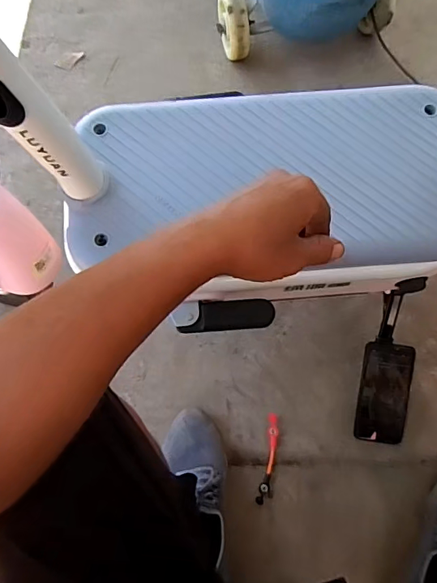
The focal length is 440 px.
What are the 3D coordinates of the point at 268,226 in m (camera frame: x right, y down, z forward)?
(0.034, -0.044, 0.304)

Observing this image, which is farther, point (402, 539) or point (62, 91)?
point (62, 91)

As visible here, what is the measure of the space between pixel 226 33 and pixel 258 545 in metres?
1.06

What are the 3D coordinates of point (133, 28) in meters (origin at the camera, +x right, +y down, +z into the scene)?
(-0.225, -0.698, 1.177)

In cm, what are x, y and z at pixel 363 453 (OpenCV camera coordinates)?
(24.2, 26.9, 73.8)

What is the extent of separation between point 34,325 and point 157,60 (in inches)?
45.92

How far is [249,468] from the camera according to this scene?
72.5cm

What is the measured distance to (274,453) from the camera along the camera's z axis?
0.74 m

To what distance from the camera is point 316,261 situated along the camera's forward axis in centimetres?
35.1

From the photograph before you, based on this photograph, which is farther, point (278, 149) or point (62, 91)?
point (62, 91)

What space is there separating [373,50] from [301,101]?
2.213 feet

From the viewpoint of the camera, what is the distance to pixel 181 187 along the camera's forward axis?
55.5cm

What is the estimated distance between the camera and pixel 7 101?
0.36m

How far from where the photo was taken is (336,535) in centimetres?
68.9

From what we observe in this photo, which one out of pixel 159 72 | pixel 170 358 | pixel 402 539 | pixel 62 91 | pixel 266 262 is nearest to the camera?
pixel 266 262

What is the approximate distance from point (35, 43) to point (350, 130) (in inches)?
38.71

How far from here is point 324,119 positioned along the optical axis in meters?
0.59

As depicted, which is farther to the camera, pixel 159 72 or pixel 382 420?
pixel 159 72

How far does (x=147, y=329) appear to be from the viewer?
11.68 inches

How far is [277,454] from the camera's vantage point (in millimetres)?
738

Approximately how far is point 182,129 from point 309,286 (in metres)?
0.27

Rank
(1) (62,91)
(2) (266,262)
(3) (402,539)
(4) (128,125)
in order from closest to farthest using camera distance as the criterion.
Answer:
(2) (266,262) → (4) (128,125) → (3) (402,539) → (1) (62,91)

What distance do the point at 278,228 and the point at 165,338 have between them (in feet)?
1.86
